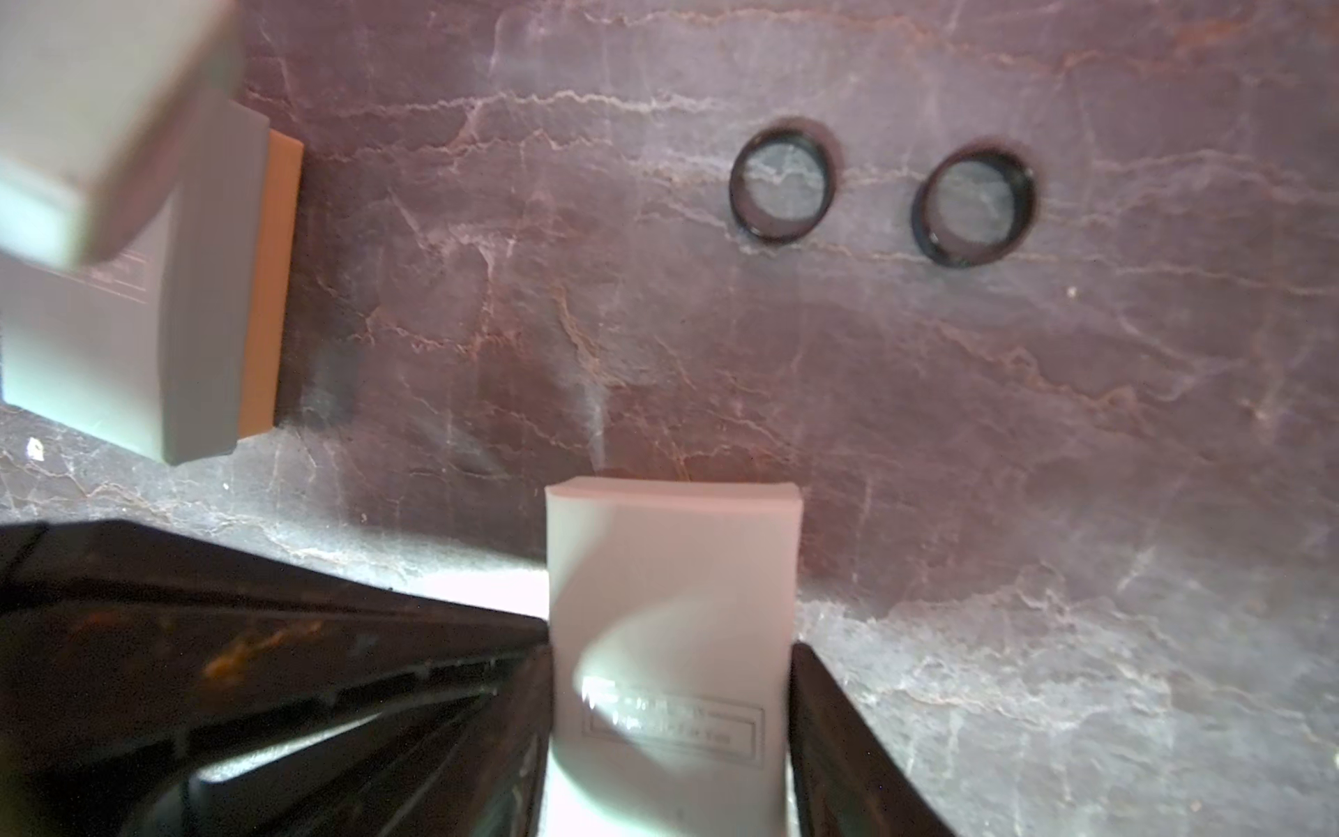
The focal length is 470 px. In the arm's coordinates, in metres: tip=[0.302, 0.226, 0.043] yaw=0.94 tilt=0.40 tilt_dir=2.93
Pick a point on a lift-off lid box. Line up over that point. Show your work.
Lift-off lid box: pixel (674, 552)
Going straight down, the gripper lands at: (663, 677)
Offset right in the picture ≈ 0.002 m
Offset up in the picture ≈ 0.026 m
Picture right, in the arm's axes = (cos(yaw), sin(yaw)) = (cos(0.94), sin(0.94)) = (0.590, 0.808)
Picture up, in the arm's axes = (-sin(yaw), cos(yaw)) = (-0.808, 0.590)
Move = offset right × picture right + offset up × picture up = 0.002 × (0.590, 0.808) + 0.026 × (-0.808, 0.590) = (-0.020, 0.017) m
Goal = tip + move = (0.302, 0.226) + (-0.020, 0.017) = (0.282, 0.243) m
Distance to move = √((-0.020)² + 0.017²) = 0.026 m
Lined up already (within 0.02 m)? 0.026 ≥ 0.02, so no
